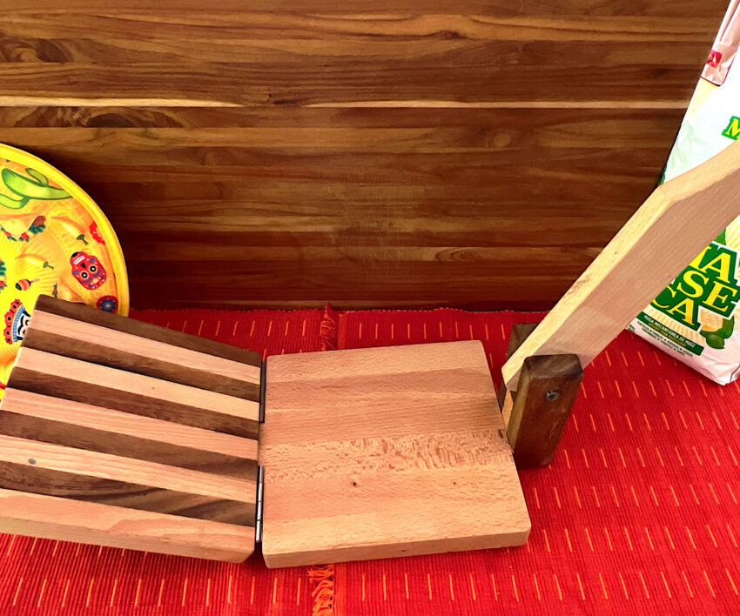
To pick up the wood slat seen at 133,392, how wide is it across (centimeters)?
about 2.9 cm
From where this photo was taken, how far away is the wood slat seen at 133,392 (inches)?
about 30.5 in
